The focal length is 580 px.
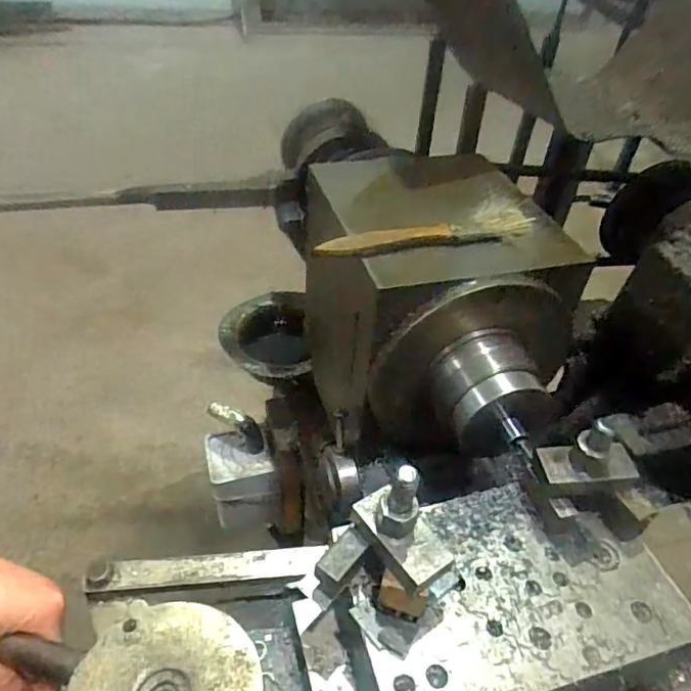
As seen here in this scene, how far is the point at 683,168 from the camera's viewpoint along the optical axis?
23.71 inches

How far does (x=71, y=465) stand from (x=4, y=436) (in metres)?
0.260

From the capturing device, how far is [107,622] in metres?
0.324

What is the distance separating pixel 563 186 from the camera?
62.2cm

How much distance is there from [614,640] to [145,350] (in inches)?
69.65

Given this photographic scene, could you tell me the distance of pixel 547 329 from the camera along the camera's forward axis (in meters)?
0.414

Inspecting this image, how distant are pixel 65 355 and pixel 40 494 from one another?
585 mm

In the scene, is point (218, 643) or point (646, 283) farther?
point (646, 283)

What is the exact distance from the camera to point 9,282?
208.8 cm

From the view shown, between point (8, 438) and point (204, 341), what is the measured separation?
63.8 centimetres

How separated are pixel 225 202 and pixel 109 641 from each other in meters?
0.437

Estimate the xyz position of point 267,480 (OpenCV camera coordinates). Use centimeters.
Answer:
(-9.5, 16.5, 69.8)

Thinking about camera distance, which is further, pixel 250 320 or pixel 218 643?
pixel 250 320

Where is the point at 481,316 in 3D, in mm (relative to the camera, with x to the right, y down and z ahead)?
(90, -19, 382)

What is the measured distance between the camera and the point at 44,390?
5.877ft

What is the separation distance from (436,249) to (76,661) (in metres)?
0.322

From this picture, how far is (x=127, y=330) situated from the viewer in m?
1.926

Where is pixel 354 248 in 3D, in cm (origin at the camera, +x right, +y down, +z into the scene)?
(0.6, -6.2, 37.0)

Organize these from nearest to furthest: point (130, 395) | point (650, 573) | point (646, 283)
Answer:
point (650, 573)
point (646, 283)
point (130, 395)

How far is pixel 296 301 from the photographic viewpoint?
775mm

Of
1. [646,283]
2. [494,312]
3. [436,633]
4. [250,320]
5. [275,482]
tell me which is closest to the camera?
[436,633]

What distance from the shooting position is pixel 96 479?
1.473 m

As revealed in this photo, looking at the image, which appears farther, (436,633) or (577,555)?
(577,555)
